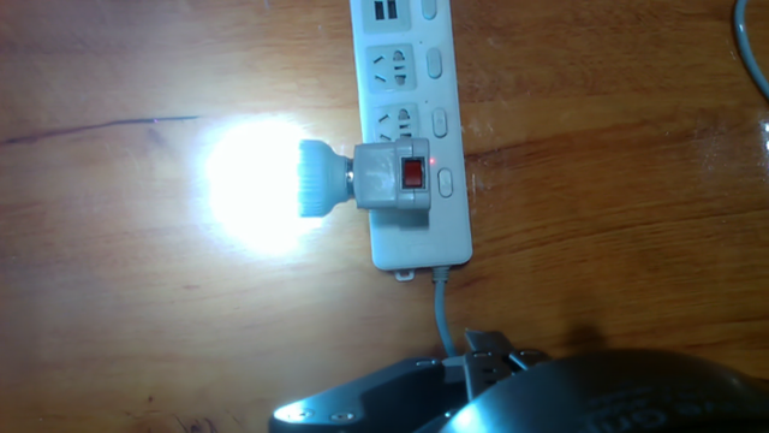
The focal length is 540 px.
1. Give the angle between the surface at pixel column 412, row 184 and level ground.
~4 deg
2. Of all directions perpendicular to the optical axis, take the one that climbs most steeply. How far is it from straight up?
~86 deg
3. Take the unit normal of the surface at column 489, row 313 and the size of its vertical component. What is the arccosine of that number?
~0 deg
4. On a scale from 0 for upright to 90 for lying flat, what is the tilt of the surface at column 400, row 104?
~88 deg
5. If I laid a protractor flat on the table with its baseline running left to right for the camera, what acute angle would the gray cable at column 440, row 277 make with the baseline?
~83 deg
